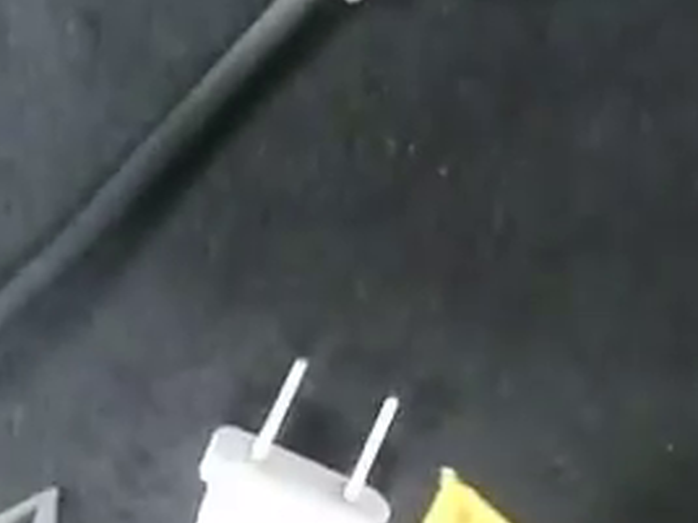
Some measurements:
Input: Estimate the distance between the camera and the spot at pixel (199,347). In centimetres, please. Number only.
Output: 15.9
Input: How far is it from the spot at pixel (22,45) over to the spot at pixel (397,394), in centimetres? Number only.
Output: 6.9
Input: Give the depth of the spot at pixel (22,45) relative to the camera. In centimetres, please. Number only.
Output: 15.6
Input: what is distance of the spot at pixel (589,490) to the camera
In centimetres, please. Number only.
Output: 16.0
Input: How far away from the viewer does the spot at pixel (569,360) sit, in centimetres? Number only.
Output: 15.9
